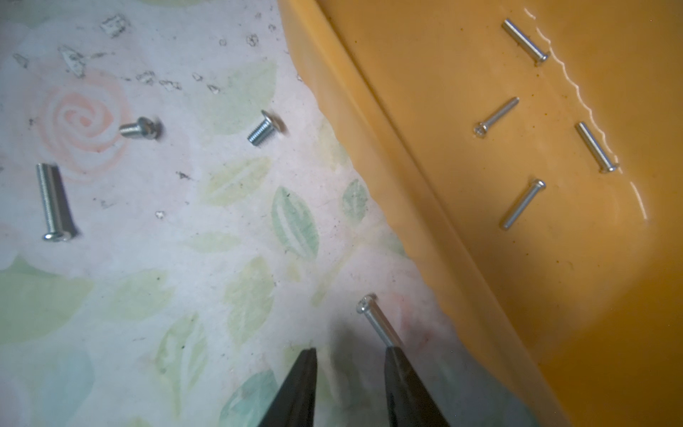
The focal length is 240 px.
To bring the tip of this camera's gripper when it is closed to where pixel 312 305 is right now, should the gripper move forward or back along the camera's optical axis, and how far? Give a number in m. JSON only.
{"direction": "forward", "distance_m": 0.025}

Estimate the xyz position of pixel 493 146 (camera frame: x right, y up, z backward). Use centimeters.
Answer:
(8.7, 4.1, -14.0)

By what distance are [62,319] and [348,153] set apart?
0.147m

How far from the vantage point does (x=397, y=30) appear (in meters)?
0.137

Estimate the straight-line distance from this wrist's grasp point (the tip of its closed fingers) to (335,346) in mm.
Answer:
26

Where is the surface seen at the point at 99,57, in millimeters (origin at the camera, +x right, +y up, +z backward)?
(-117, 73, -115)

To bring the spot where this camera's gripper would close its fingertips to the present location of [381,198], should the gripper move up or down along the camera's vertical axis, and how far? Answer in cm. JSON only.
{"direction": "up", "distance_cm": 6.1}

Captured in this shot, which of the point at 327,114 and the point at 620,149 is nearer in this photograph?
the point at 327,114

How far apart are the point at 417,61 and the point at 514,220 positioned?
3.97 inches

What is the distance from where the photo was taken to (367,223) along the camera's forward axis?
128 millimetres

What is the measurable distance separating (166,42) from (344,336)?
16.5 centimetres

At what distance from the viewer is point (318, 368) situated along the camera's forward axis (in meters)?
0.118

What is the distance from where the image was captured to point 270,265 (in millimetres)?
119

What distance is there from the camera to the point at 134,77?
11.7cm

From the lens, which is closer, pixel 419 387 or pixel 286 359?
pixel 419 387

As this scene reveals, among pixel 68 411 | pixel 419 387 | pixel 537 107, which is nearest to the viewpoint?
pixel 419 387

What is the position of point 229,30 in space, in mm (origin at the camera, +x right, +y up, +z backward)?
(-60, 93, -125)

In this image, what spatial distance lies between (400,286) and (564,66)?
0.553ft

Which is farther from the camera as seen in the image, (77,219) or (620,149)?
(620,149)

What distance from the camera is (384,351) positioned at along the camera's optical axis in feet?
0.404

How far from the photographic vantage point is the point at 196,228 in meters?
0.115

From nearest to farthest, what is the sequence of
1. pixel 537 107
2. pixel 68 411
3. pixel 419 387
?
pixel 419 387 < pixel 68 411 < pixel 537 107

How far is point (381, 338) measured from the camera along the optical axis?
0.405ft

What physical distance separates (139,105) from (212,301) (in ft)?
0.312

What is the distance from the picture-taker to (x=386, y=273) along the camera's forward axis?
12.7 cm

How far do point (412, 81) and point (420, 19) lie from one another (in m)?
0.037

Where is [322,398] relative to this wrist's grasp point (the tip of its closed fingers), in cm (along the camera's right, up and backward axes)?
(-1.1, -3.0, -2.2)
